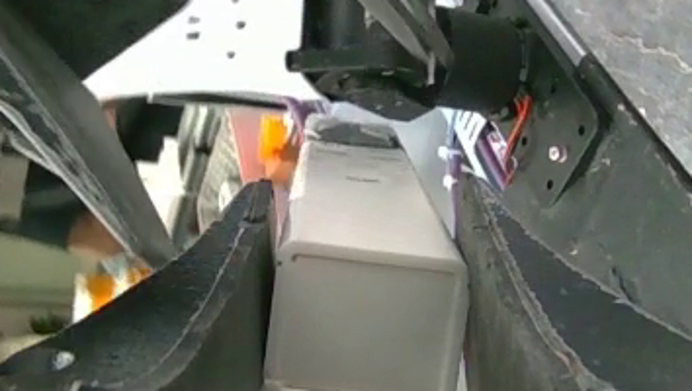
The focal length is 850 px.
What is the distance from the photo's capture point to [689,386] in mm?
68

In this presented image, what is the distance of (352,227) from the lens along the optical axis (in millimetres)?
136

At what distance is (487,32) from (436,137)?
0.153 meters

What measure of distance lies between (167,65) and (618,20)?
26.1 cm

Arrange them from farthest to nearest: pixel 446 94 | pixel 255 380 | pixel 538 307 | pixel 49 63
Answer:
pixel 446 94
pixel 49 63
pixel 255 380
pixel 538 307

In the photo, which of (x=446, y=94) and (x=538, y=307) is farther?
(x=446, y=94)

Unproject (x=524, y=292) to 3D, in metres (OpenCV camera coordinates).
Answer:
(0.020, 0.010, 0.093)

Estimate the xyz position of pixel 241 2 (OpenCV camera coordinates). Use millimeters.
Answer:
(-61, -112, 485)

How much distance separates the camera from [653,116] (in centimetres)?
42.3

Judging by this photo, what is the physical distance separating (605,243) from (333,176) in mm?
308

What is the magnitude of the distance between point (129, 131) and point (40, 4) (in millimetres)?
1377

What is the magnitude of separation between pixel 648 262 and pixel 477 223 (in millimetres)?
326

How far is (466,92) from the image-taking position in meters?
0.501

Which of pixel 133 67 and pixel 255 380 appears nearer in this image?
pixel 255 380

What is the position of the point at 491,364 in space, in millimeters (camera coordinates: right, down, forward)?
(18, 20, 105)

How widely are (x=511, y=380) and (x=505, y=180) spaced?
46.3 cm

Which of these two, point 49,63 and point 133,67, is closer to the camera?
point 49,63

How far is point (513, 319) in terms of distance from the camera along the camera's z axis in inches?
3.48

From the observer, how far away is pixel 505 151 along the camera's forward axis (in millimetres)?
540

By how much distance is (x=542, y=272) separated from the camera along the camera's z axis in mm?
99

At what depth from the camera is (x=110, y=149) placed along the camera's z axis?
192 millimetres

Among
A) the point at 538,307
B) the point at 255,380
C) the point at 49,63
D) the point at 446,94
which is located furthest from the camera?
the point at 446,94

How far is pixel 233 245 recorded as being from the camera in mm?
111
